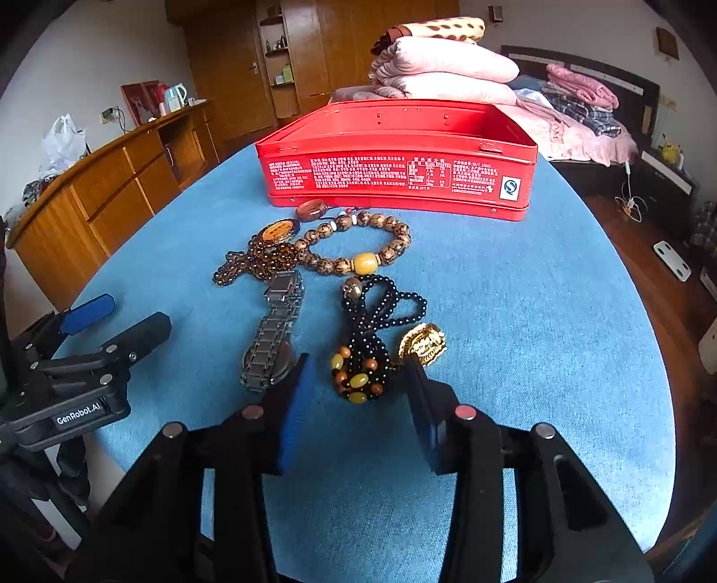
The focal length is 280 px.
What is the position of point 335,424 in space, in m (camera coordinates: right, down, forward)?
(-0.011, 0.057, 0.112)

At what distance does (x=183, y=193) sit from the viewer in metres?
0.36

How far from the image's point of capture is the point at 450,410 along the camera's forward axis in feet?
0.24

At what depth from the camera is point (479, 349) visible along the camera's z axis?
12.8cm

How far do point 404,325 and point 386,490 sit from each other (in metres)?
0.08

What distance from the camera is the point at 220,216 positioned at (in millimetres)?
269

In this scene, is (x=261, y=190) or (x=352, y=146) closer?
(x=352, y=146)

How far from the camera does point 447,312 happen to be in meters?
0.15

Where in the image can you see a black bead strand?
(366, 341)

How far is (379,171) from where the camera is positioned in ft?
0.67

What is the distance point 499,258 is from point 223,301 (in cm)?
19.3

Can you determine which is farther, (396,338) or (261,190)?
(261,190)

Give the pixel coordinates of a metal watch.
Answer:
[275,331]

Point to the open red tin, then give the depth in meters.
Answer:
(399, 156), 0.191 meters

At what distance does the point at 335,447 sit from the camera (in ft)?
0.34

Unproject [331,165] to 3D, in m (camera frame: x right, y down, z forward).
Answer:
(-0.024, -0.107, 0.211)

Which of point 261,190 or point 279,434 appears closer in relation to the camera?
point 279,434

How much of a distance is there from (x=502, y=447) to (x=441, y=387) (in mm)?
30

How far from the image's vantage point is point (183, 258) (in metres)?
0.22

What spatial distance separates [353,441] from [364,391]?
0.91 inches
